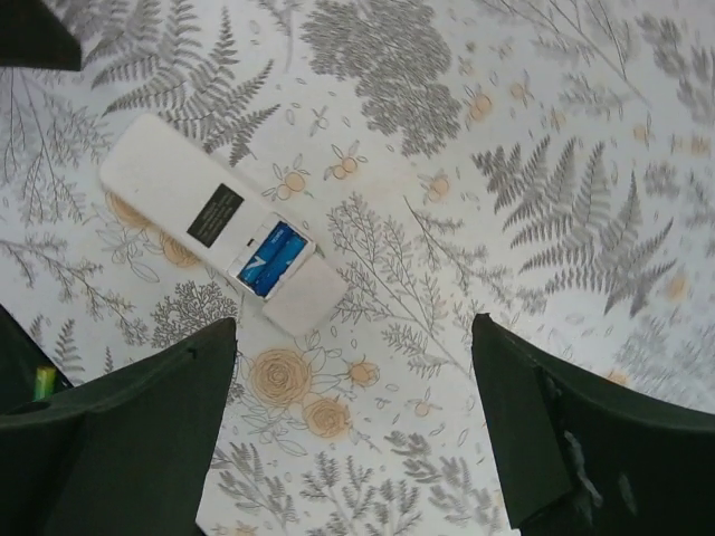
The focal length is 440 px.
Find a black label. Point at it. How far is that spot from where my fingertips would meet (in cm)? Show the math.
Where the fingertips would meet: pixel (353, 329), depth ≈ 14.9 cm
Black label: pixel (225, 201), depth ≈ 26.2 cm
Forward = object depth − fingertip depth = 26.2 − 14.9 = 11.3 cm
Right of the fingertips ≈ -7.8 cm
Down from the fingertips ≈ -6.2 cm
Total distance = √(forward² + right² + down²) = √(11.3² + (-7.8)² + (-6.2)²) = 15.1 cm
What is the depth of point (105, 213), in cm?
27.7
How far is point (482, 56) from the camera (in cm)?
28.2
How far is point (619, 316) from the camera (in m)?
0.298
